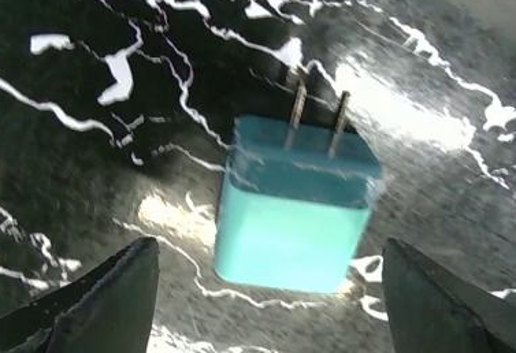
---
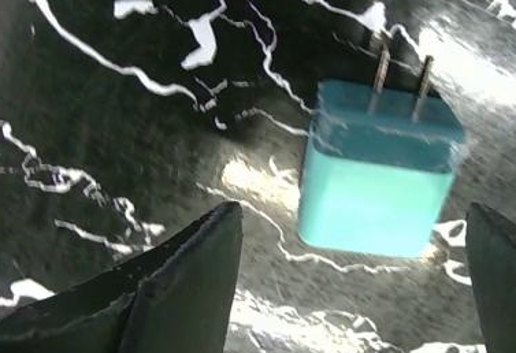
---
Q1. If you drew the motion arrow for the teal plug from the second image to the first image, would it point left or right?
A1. left

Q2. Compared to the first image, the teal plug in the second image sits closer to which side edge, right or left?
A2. right

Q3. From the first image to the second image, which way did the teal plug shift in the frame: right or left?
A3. right

